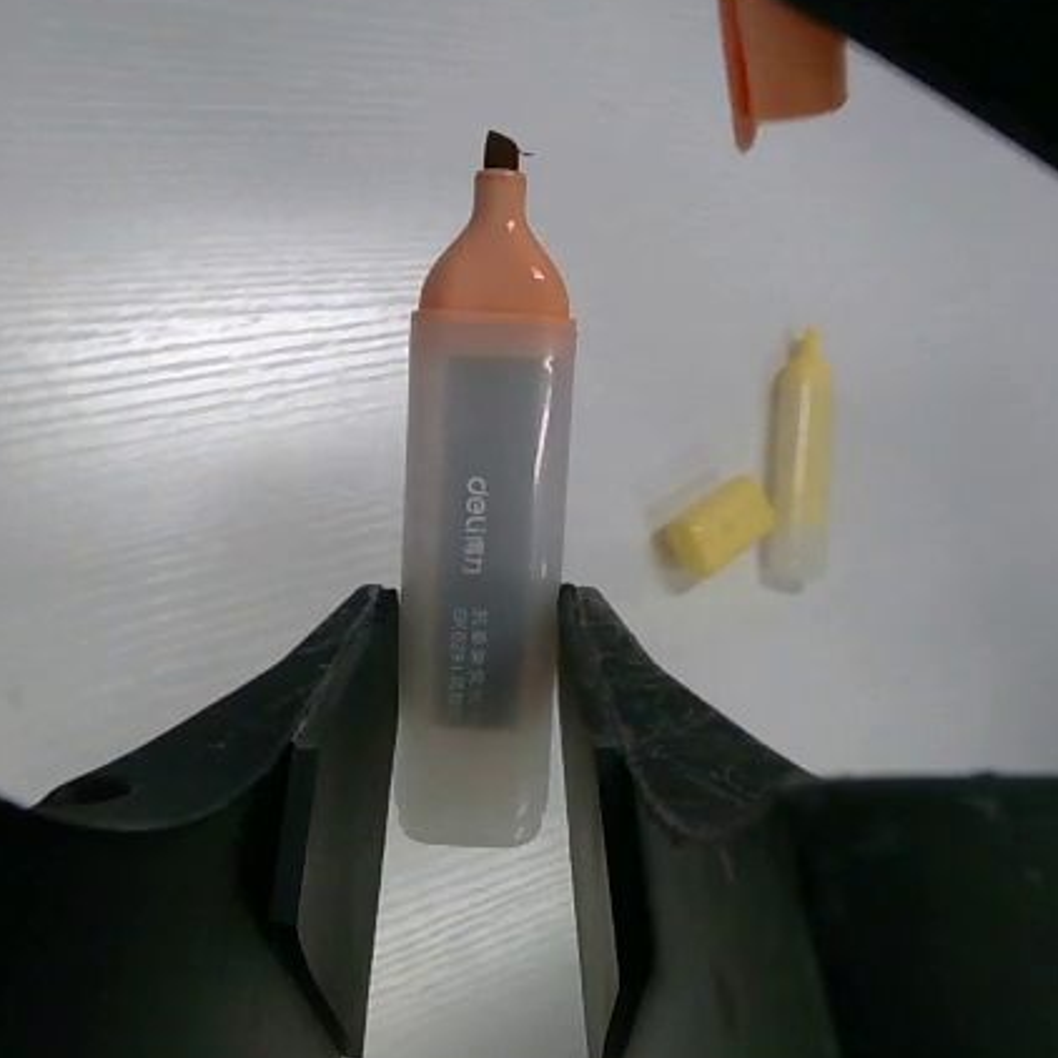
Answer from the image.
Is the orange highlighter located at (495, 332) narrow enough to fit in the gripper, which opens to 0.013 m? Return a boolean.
False
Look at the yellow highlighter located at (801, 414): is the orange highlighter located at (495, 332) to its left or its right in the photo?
Left.
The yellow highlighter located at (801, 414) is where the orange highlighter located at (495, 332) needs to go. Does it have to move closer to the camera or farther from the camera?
Farther.
